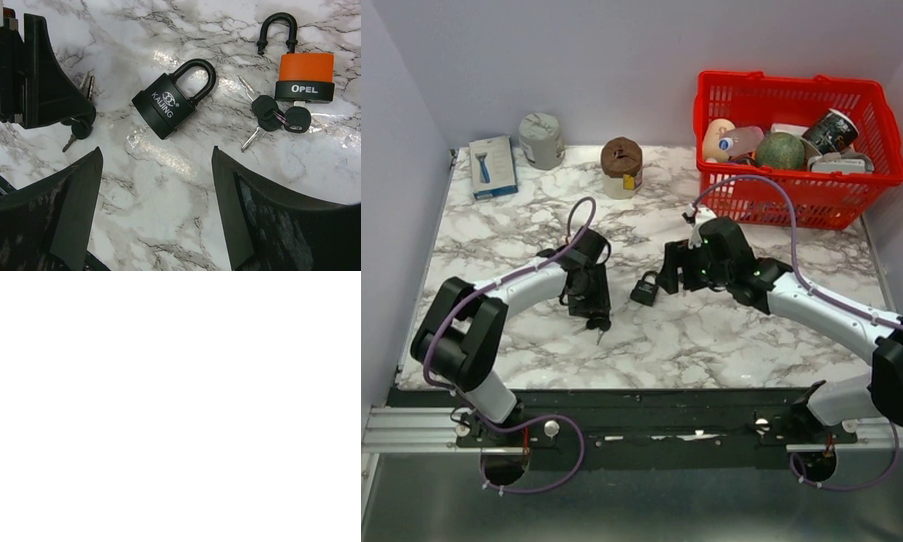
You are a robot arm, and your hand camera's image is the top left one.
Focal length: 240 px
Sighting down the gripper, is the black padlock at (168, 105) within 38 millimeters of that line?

nope

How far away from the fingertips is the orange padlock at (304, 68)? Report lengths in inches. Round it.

6 inches

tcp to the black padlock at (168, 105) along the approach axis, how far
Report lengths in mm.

93 millimeters

